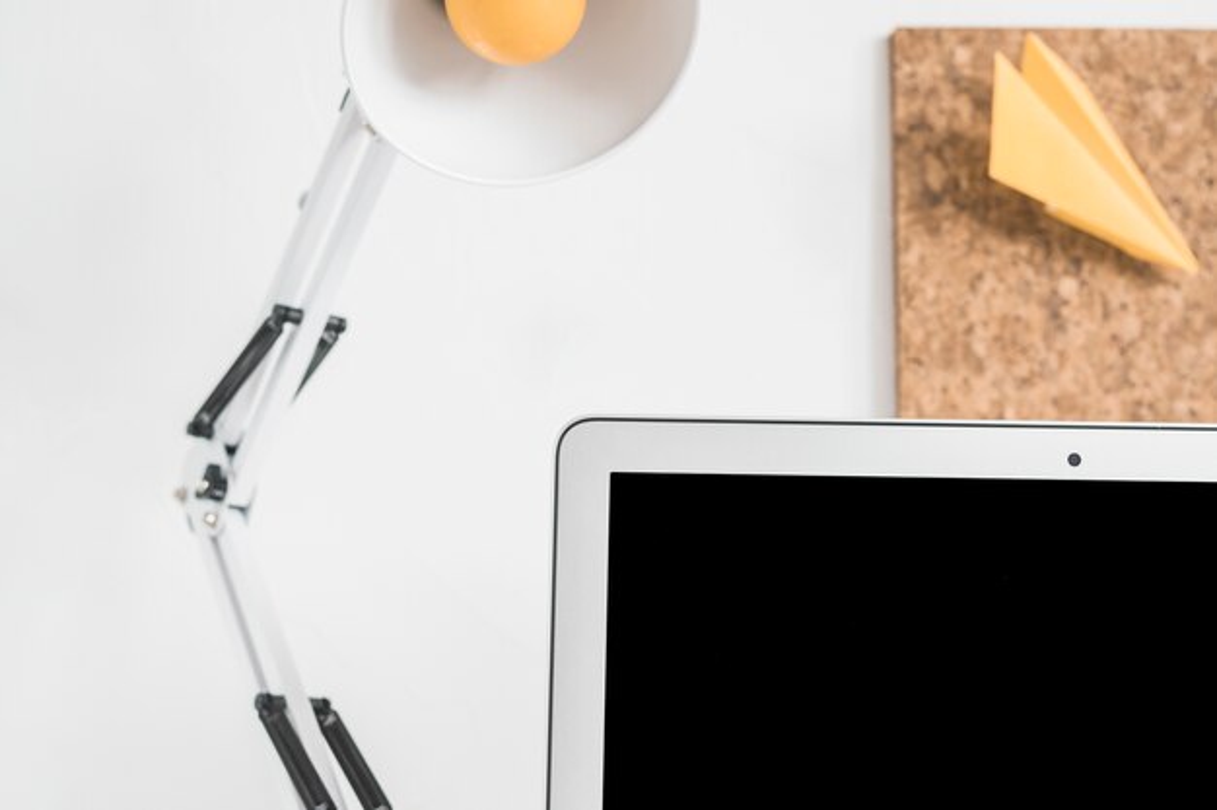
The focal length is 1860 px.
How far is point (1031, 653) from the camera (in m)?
0.557
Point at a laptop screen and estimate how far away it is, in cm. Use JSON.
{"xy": [903, 638], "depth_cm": 55.7}
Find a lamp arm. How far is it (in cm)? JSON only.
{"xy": [310, 286], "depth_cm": 65.6}
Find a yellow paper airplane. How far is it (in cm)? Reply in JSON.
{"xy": [1076, 160], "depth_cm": 76.6}
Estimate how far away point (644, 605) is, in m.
0.559
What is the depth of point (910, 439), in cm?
56.2
